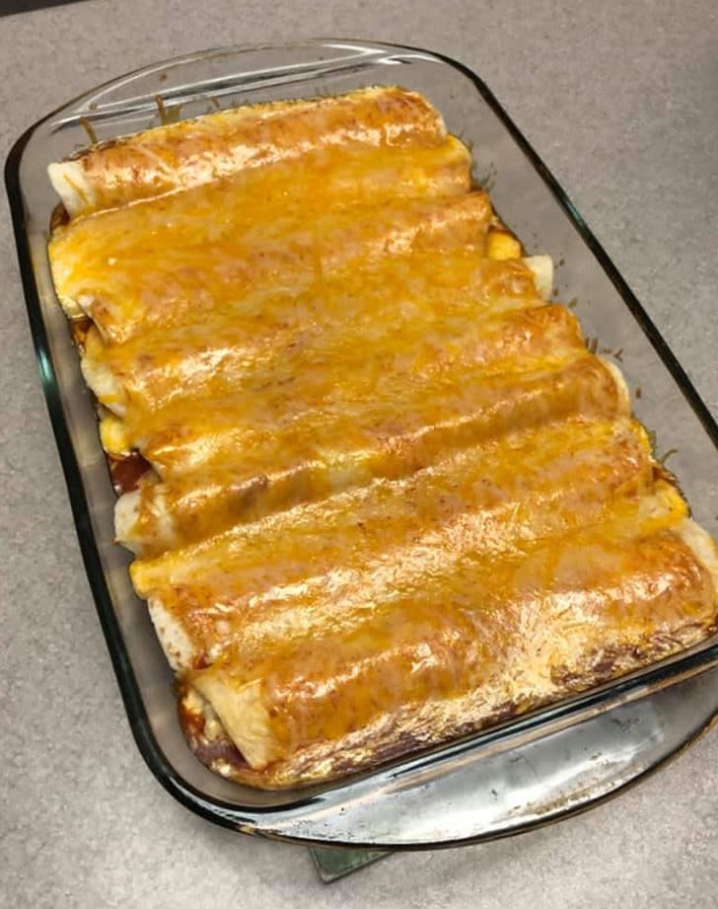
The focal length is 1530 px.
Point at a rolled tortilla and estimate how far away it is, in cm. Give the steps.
Pixel: (395, 533)
Endpoints: (155, 612), (648, 450)
Span in pixels = √((648 - 155)² + (612 - 450)²) = 519 px
Actual span ≈ 19.5 cm
Depth = focal length · actual span / span in pixels = 1530 · 19.5 / 519 = 57.5 cm
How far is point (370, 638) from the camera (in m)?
0.55
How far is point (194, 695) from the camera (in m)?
0.56
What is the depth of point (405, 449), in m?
0.59
